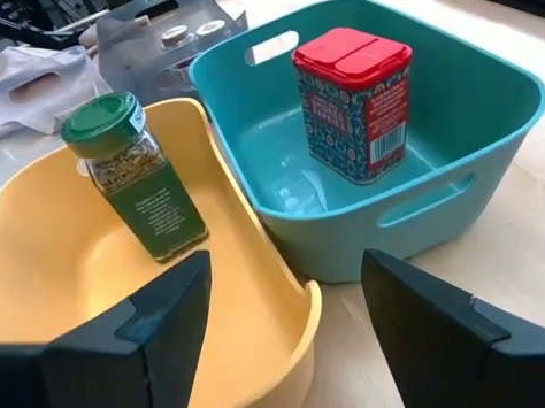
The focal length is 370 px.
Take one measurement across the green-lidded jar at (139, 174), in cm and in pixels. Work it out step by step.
True span ≈ 4.1 cm
Edge pixels: (106, 198), (165, 156)
Span in the image = √((165 − 106)² + (198 − 156)²) = 72 px
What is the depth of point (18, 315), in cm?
19.4
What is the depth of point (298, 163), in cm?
29.3
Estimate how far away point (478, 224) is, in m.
0.219
